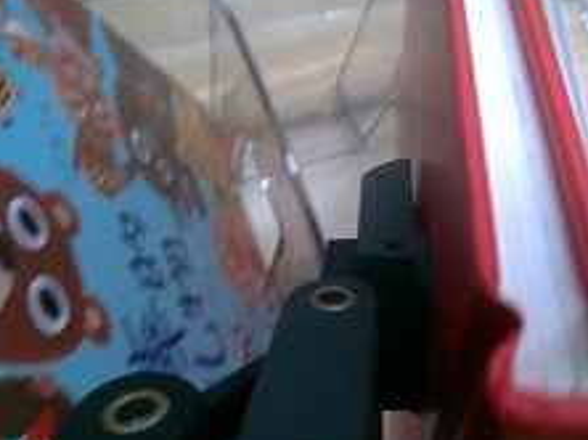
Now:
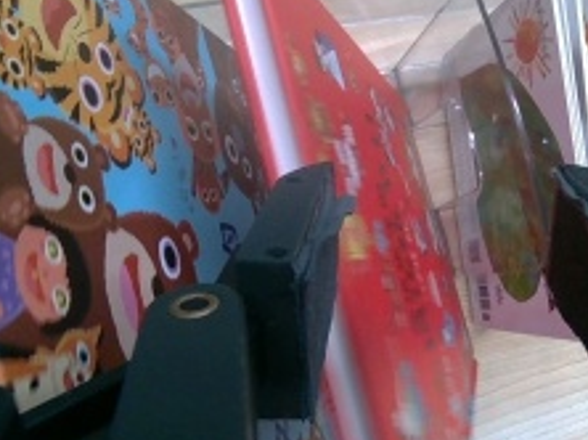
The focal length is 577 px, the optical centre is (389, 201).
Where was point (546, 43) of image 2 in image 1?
hidden
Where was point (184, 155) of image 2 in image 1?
[61, 124]
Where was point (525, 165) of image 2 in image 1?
hidden
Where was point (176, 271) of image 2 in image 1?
[37, 241]
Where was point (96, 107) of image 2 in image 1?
out of view
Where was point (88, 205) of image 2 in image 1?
out of view
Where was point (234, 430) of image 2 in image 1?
on the gripper
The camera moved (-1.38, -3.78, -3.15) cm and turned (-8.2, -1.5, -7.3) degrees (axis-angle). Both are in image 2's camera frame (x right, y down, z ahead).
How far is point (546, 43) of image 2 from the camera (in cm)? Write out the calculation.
Match in image 1: hidden, so can't triangulate
Depth by eye ~ 27.6 cm
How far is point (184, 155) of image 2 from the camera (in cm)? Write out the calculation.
Match in image 1: (61, 124)
Lens distortion: small
Corrected for the turn = (61, 124) rotated by (8.2, 1.5, 7.3) degrees = (88, -2)
Shift in y = -2 - 155 = -157 px
Pixels from centre = -2 - 201 = -203 px
Depth = (focal length * move down - pixels from centre * move ahead) / shift = (577 * (-3.78) - (-203) * (-3.15)) / (-157) = (-2181.06 - 639.45) / (-157) = -2820.51 / (-157) = 18.0 cm
